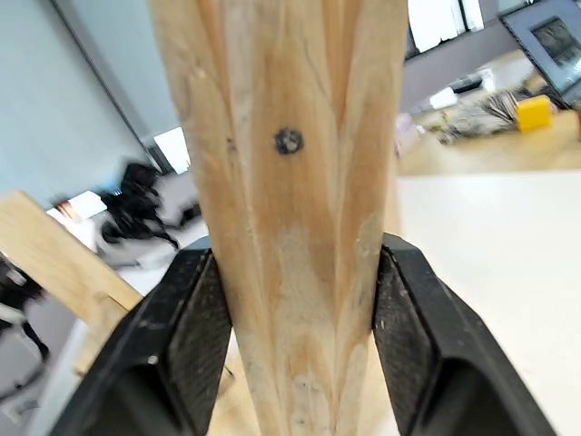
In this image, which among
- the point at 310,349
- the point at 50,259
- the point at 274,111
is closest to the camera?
the point at 274,111

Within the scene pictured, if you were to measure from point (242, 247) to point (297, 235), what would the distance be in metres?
0.014

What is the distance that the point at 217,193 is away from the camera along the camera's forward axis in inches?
2.49

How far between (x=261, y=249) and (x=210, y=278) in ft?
0.049

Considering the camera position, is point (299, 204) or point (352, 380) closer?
point (299, 204)

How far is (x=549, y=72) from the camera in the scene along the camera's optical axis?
0.570 m

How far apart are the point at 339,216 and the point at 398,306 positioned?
0.024 metres

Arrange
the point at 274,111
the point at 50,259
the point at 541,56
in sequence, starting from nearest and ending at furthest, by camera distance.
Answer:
the point at 274,111 → the point at 50,259 → the point at 541,56

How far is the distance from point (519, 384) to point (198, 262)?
2.76 inches

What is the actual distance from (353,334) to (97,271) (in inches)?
8.60

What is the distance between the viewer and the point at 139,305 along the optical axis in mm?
61

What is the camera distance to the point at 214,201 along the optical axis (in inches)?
2.52

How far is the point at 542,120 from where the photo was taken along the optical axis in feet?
1.700

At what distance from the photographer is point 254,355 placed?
89 mm

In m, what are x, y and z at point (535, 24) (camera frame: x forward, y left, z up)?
(0.608, -0.546, 0.461)

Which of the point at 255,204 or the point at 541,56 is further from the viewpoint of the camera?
the point at 541,56

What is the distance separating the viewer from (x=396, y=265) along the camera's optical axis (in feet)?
0.217

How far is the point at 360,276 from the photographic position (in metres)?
0.070

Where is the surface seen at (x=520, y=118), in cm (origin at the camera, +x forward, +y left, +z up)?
(53.6, -43.9, 21.2)

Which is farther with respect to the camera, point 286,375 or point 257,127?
point 286,375

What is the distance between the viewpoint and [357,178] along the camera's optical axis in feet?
0.199

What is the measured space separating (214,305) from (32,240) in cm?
21.2

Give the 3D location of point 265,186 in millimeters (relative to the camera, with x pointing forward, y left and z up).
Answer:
(61, 7, 9)
